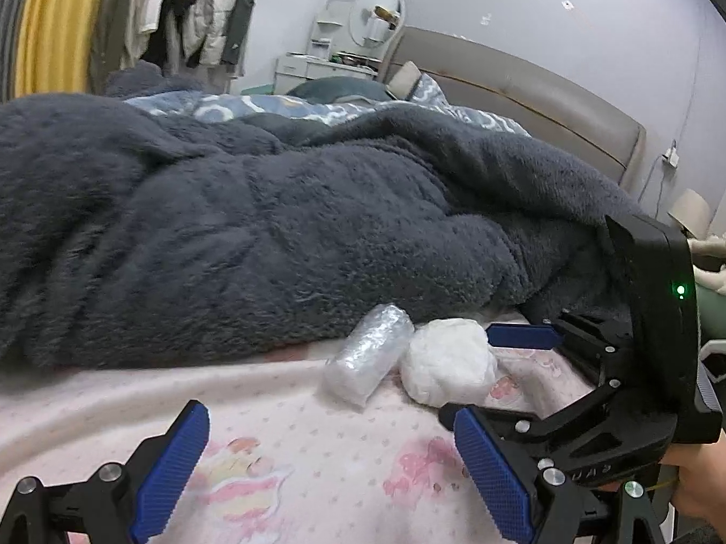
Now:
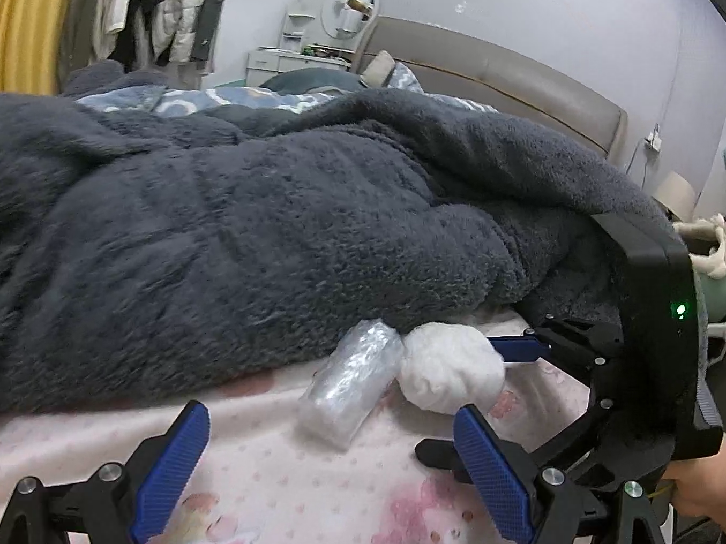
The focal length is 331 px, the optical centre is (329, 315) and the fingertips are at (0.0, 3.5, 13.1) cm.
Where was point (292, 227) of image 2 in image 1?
[330, 227]
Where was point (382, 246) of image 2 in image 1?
[402, 246]
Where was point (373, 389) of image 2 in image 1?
[386, 357]
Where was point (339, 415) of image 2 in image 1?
[358, 378]
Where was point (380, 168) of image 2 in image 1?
[402, 181]
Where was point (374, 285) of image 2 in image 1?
[394, 278]
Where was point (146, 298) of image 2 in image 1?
[211, 276]
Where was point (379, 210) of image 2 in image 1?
[400, 217]
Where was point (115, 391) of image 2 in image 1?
[178, 350]
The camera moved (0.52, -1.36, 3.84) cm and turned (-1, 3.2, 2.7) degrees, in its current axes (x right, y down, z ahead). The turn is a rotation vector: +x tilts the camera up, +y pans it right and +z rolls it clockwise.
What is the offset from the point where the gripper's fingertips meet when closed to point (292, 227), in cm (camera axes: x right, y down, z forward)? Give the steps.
Same point in image 1: (330, 227)
Lens distortion: small
With the camera's turn undone = (330, 227) rotated by (1, -3.2, -2.7) degrees = (307, 221)
Shift in x = 307 − 292 = 15 px
Pixels from centre = 307 − 329 = -22 px
Depth = (focal length × move right − pixels from centre × move ahead) ÷ shift = (331 × 0.52 − (-22) × 3.84) ÷ 15 = (172.12 − (-84.48)) ÷ 15 = 256.6 ÷ 15 = 17.1 cm
Right of the camera ≈ -2.0 cm
Down from the camera ≈ -4.7 cm
Offset = (right, down, depth) − fingertips = (-2.0, -4.7, 17.1) − (0.0, 3.5, 13.1) = (-2.0, -8.2, 4.0) cm
Between the fingers? no
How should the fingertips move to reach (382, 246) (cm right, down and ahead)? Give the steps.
Same point in image 1: (402, 246)
Lens distortion: small
With the camera's turn undone = (402, 246) rotated by (1, -3.2, -2.7) degrees = (380, 238)
Shift in y = 238 − 246 = -8 px, too small to triangulate
Depth by eye ≈ 17.3 cm
Right of the camera ≈ 2.9 cm
Down from the camera ≈ -3.7 cm
Offset = (right, down, depth) − fingertips = (2.9, -3.7, 17.3) − (0.0, 3.5, 13.1) = (2.9, -7.2, 4.2) cm
Between the fingers? no
